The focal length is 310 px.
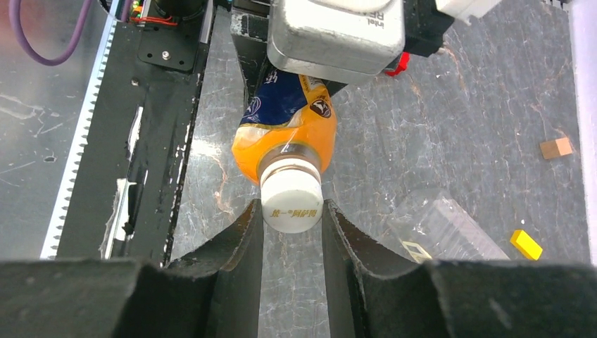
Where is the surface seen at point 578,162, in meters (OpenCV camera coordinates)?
(0.533, -0.015, 0.572)

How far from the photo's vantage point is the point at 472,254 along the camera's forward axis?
389mm

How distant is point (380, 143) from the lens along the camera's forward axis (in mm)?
468

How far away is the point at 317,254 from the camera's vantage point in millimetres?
412

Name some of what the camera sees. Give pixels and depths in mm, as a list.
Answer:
- white cap (291,204): 135 mm

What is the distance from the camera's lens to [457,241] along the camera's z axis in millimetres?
382

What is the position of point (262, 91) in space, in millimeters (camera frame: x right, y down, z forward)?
(-21, -48, 187)

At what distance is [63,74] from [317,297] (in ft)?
1.393

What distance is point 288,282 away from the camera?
396 millimetres

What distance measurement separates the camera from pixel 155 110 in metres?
0.388

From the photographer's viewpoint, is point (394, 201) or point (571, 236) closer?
point (394, 201)

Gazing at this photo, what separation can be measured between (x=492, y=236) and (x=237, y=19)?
1.696ft

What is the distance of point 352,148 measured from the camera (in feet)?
1.490

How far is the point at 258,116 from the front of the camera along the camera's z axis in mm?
178

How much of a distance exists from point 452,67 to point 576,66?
1.035 feet

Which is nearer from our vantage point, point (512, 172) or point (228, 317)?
point (228, 317)

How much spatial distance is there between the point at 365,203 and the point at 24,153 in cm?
42.7

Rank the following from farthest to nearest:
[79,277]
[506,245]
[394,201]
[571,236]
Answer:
[571,236]
[506,245]
[394,201]
[79,277]
